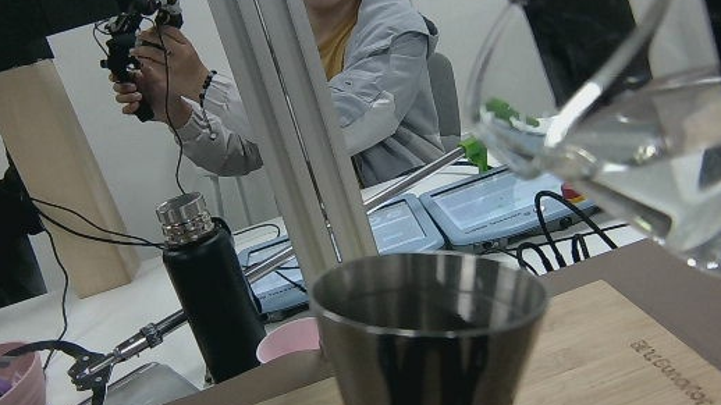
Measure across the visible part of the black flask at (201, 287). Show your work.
Physical span ≈ 6.7 cm
Endpoints: (178, 297), (241, 271)
Span in the image = √((241 − 178)² + (297 − 271)²) = 68 px
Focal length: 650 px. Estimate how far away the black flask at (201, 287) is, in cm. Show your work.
Distance from the camera = focal length × physical span ÷ span in the image = 650 × 6.7 ÷ 68 = 64.0 cm
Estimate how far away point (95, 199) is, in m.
1.084
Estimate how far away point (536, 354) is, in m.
0.439
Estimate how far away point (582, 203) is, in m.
0.853
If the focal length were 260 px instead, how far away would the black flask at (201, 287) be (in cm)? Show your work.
Distance from the camera = focal length × physical span ÷ span in the image = 260 × 6.7 ÷ 68 = 25.6 cm
